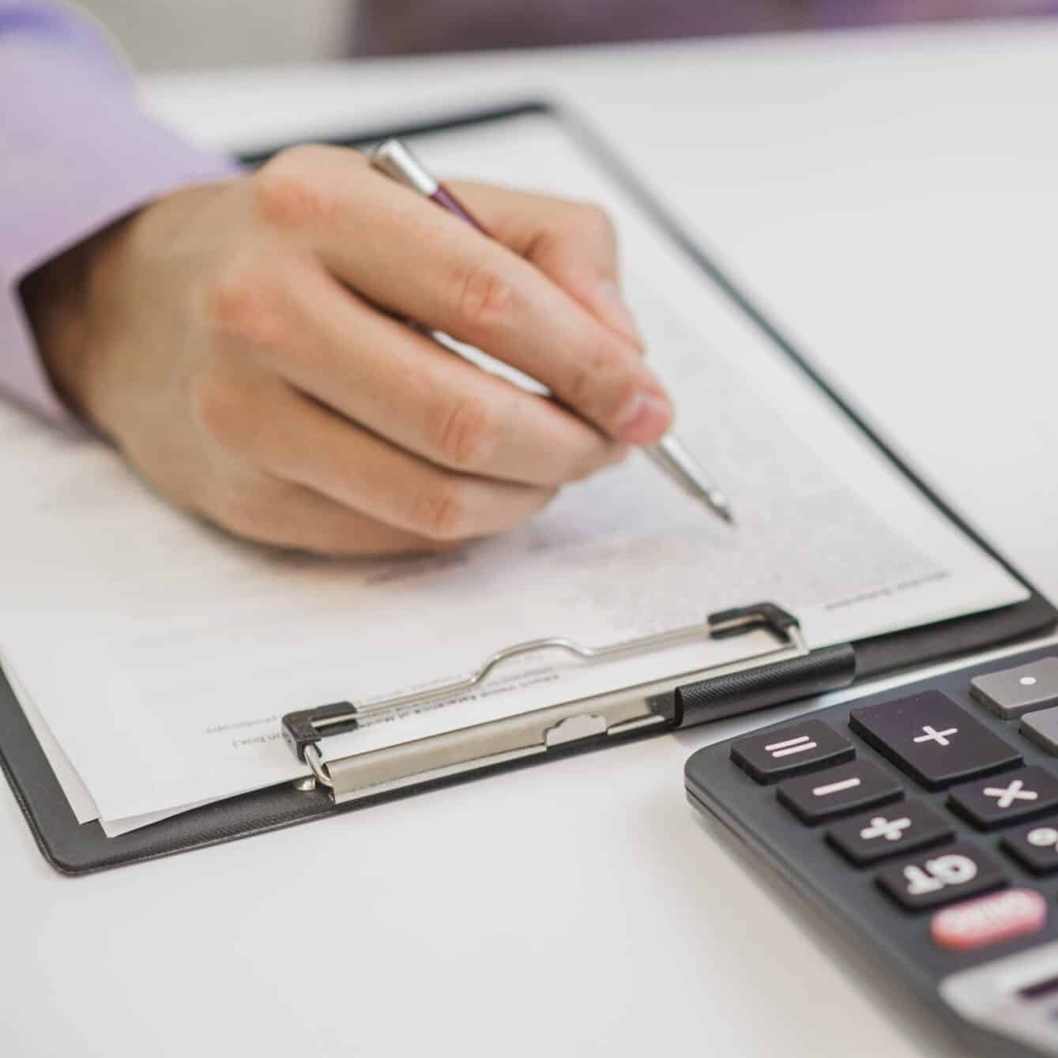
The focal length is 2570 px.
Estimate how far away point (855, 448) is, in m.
0.67
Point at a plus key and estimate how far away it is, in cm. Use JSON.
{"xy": [932, 739], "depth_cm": 51.5}
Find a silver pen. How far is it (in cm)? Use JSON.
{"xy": [659, 449], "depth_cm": 62.6}
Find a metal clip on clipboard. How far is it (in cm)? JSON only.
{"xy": [574, 715], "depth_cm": 54.7}
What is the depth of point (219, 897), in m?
0.51
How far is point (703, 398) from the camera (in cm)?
69.4
